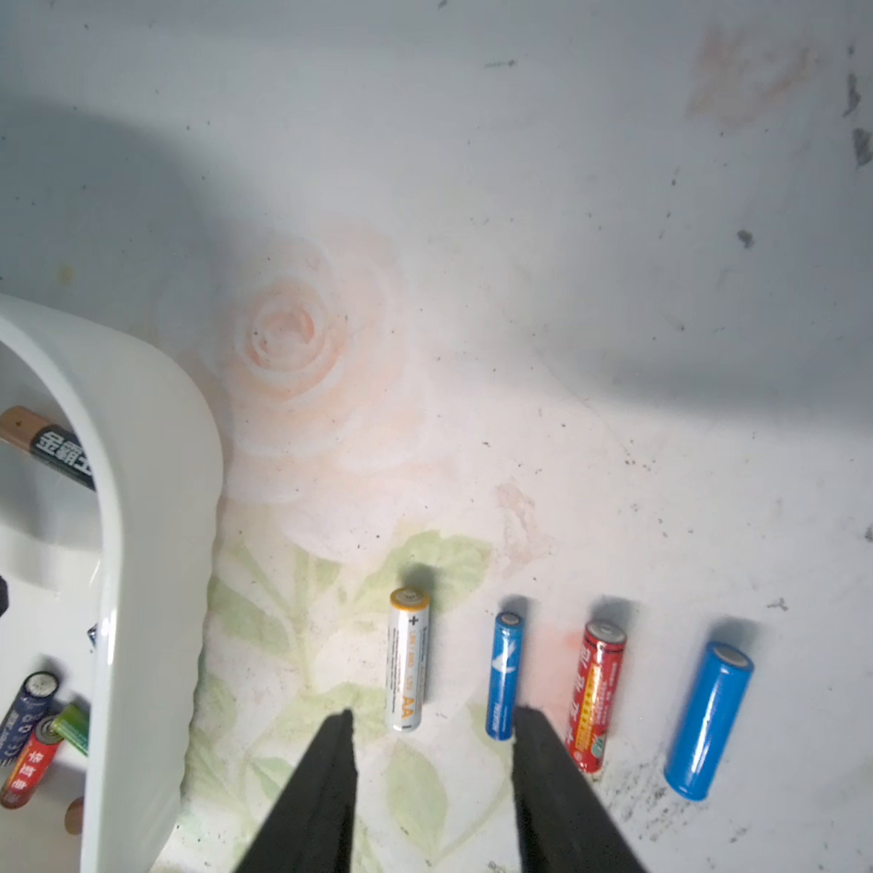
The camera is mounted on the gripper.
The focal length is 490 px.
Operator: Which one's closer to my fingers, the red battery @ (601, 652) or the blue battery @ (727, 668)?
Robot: the red battery
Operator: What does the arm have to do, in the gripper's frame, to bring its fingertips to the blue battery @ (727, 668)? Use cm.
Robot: right 9.7 cm / down 3.9 cm / forward 4.8 cm
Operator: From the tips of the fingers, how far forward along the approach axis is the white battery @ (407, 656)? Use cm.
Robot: 6.2 cm
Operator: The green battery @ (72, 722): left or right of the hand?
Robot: left
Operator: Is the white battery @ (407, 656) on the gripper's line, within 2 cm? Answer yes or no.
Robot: no
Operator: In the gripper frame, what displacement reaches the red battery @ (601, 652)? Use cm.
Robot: right 5.9 cm / down 4.0 cm / forward 5.4 cm
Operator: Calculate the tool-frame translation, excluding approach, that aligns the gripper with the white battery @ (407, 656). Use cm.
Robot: left 0.5 cm / down 5.1 cm
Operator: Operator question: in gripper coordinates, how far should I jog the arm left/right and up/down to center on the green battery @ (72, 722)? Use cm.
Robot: left 15.4 cm / down 11.0 cm
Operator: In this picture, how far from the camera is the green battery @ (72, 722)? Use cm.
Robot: 21.6 cm
